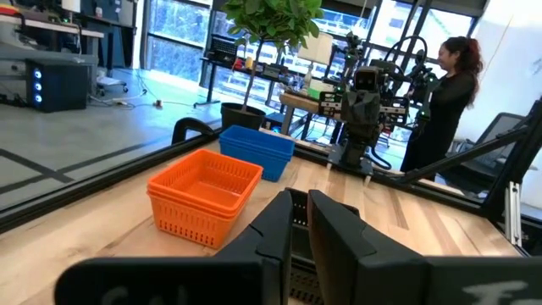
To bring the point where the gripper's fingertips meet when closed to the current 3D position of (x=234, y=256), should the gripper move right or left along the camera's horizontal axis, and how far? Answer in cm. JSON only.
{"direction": "left", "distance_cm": 1.9}

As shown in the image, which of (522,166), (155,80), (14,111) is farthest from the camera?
(155,80)

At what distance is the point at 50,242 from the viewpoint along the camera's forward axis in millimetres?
294

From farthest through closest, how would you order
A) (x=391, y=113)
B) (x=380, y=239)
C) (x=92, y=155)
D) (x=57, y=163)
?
(x=92, y=155)
(x=57, y=163)
(x=391, y=113)
(x=380, y=239)

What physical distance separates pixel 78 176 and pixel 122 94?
2.41 meters

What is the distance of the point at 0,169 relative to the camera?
1.75 meters

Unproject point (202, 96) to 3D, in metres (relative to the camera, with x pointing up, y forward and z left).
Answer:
(1.087, 5.037, 1.300)

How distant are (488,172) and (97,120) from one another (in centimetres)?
379.6

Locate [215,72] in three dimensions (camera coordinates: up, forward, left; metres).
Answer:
(1.437, 4.751, 1.007)

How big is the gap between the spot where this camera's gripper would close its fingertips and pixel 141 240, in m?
0.29

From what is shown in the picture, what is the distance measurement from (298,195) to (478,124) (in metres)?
4.18

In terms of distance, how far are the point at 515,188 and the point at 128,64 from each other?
530.2cm

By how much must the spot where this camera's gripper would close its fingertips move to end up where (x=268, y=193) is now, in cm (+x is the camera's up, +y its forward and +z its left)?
(-5.4, 41.6, 2.1)

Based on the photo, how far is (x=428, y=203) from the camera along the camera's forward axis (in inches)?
26.91

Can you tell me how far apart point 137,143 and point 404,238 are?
268.7 cm

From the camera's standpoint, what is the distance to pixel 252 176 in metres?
0.45

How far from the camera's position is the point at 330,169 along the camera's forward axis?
2.456 feet

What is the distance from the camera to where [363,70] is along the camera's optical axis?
1.900ft

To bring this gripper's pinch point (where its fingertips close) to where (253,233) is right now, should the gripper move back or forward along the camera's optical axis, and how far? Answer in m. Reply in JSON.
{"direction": "back", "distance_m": 0.040}

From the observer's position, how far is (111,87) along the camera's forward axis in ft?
13.11

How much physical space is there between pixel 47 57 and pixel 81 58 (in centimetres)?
35.7

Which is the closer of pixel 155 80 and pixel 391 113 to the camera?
pixel 391 113

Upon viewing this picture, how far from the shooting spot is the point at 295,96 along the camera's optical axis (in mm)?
2171

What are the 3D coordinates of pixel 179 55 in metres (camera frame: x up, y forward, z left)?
(1.779, 4.867, 1.668)

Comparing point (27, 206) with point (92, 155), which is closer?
point (27, 206)

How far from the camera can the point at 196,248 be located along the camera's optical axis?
340 mm

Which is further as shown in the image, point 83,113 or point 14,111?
point 83,113
